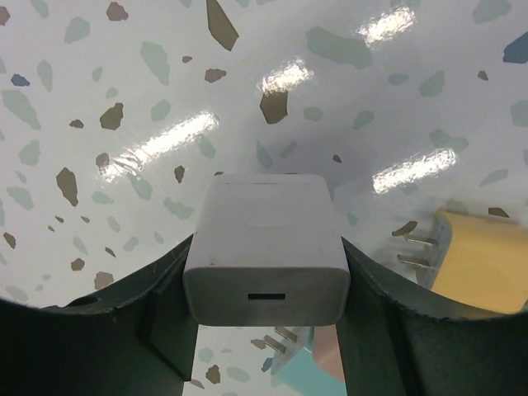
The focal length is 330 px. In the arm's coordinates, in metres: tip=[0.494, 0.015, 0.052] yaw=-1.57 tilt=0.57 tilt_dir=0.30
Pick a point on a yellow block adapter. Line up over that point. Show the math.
Yellow block adapter: pixel (483, 256)
Going straight down, the gripper lands at: (267, 242)
Gap right in the image ≈ 0.096 m
Gap up in the image ≈ -0.004 m
Image right, in the arm's axes = (cos(yaw), sin(yaw)) = (cos(-1.57), sin(-1.57)) = (0.001, -1.000)
Image up, in the arm's axes = (-sin(yaw), cos(yaw)) = (1.000, 0.001)
Move = gap right × image right + gap up × image up = 0.096 × (0.001, -1.000) + (-0.004) × (1.000, 0.001) = (-0.004, -0.096) m
Goal = tip + move = (0.494, 0.015) + (-0.004, -0.096) = (0.490, -0.081) m
Distance to move = √((-0.004)² + (-0.096)²) = 0.096 m
Lined up already (within 0.02 m)? 0.096 ≥ 0.02, so no
